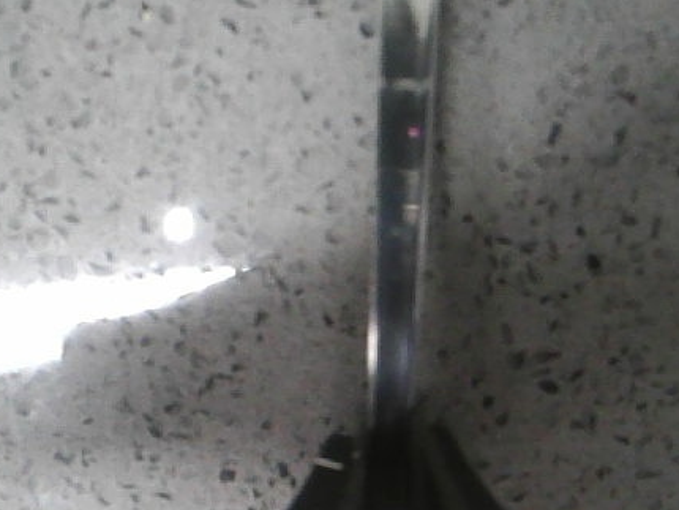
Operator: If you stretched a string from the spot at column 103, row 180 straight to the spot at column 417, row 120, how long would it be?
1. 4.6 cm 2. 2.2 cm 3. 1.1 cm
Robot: 1. 4.6 cm
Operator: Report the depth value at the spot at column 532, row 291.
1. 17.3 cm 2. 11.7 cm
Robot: 2. 11.7 cm
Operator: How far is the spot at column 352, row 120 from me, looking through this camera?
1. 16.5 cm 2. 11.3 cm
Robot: 2. 11.3 cm
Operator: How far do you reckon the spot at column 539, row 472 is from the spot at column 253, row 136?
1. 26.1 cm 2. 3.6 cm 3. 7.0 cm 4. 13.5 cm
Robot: 3. 7.0 cm
